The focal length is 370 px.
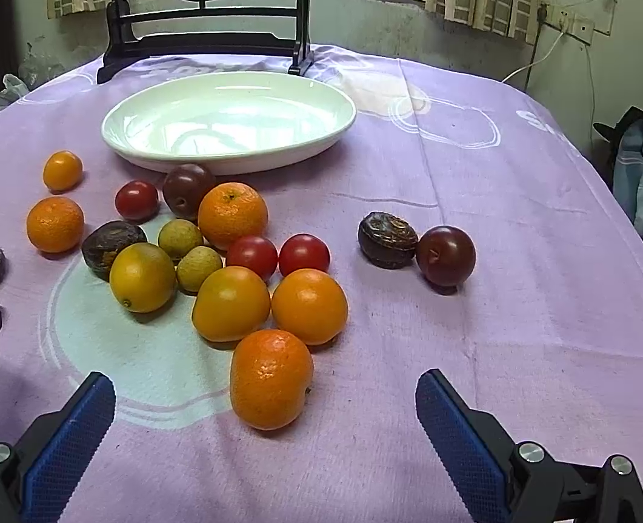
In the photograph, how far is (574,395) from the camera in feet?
0.584

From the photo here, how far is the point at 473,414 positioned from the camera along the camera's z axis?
86 mm

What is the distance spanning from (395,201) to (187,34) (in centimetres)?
49.6

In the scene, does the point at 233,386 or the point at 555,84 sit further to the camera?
the point at 555,84

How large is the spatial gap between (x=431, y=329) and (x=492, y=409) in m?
0.059

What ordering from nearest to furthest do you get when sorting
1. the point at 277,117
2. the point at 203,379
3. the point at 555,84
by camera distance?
1. the point at 203,379
2. the point at 277,117
3. the point at 555,84

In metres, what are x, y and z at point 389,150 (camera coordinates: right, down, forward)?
(0.072, -0.113, 0.368)

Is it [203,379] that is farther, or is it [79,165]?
[79,165]

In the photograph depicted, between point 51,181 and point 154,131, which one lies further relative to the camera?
point 154,131

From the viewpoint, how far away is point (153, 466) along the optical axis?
0.437ft

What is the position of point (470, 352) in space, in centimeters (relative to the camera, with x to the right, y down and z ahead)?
(8.6, 5.1, 19.8)

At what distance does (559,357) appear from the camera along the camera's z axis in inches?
7.77

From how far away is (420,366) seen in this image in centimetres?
18.9

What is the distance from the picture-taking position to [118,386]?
15.8 cm

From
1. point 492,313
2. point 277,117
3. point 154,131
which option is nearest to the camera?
point 492,313

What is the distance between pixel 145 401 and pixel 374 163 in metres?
0.280

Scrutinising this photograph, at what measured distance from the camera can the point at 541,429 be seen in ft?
0.534

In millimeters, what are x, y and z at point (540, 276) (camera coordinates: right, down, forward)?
(168, 11, 250)

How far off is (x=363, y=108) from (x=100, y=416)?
0.444 m

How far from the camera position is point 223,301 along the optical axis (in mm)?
175

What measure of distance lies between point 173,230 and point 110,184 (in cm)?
12.1

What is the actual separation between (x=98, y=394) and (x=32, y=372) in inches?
4.48

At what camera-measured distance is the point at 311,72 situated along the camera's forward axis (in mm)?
544
